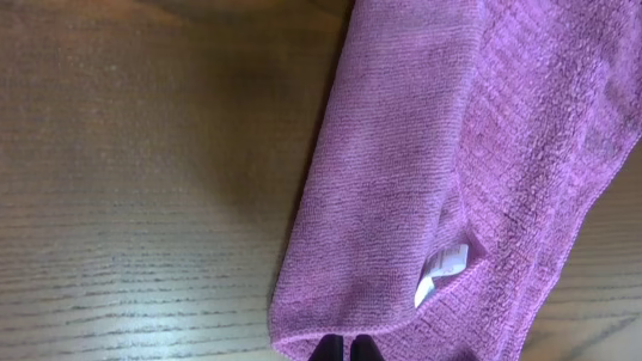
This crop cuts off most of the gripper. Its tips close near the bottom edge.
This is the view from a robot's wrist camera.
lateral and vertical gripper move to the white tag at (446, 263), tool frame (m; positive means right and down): [0.055, 0.043]
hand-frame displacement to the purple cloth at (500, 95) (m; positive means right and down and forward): [0.087, -0.038, 0.153]
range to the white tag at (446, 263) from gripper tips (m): 0.126
